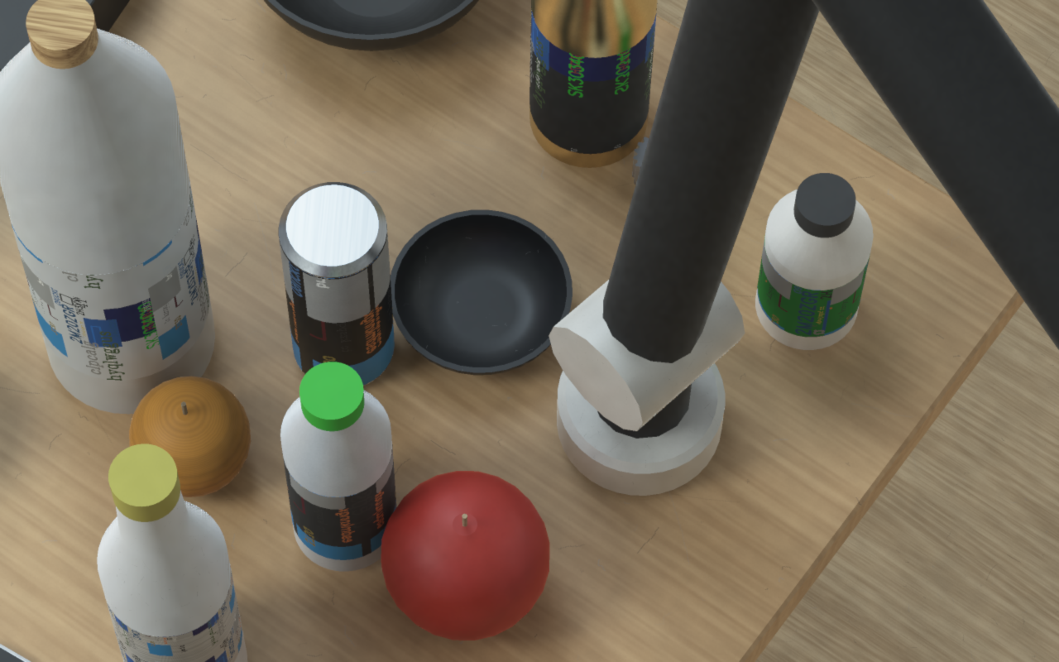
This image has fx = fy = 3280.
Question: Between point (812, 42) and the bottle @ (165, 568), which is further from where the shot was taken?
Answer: Point (812, 42).

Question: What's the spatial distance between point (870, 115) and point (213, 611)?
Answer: 1.3 meters.

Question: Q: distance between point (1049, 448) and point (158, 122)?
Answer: 1.2 meters.

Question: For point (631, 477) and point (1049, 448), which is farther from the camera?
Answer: Point (1049, 448).

